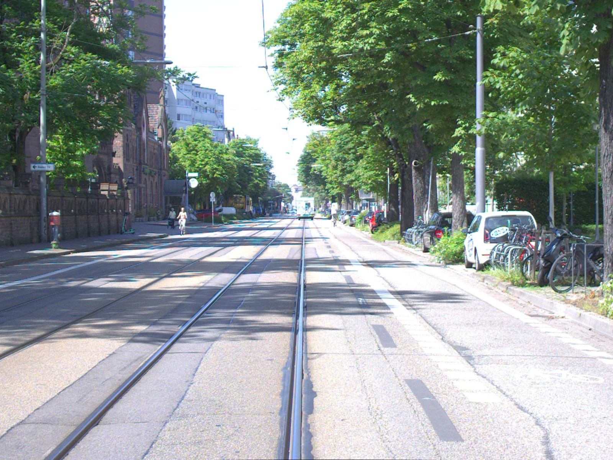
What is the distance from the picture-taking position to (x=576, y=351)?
14.6 m

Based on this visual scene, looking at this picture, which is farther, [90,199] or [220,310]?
[90,199]

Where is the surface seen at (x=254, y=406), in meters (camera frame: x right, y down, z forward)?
(-0.40, 1.35, 10.08)

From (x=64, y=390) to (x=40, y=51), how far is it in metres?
52.8

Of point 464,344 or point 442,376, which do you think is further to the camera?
point 464,344

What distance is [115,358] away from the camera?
1334 centimetres

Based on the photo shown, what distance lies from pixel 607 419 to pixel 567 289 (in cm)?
1287

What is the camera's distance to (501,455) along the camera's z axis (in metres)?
8.20

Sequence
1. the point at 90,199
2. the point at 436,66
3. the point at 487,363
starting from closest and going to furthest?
the point at 487,363, the point at 436,66, the point at 90,199

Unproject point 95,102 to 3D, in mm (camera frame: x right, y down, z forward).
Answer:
(-9686, -5814, 60519)

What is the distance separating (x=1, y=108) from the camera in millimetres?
54383

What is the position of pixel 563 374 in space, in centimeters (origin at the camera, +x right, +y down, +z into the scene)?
(243, 135, 1237)

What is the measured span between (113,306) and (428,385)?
10.2 metres

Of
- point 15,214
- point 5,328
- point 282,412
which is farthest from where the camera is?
point 15,214

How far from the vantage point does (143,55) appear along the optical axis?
66.5 metres

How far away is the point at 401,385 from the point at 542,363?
250 centimetres

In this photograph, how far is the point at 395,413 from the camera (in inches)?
392

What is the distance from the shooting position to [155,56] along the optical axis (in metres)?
63.3

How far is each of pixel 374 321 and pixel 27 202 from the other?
34.5 meters

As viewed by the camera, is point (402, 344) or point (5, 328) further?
point (5, 328)

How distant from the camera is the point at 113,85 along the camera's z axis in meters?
61.2

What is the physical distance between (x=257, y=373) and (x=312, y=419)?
2.52 m

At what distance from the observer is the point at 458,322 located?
17939 millimetres
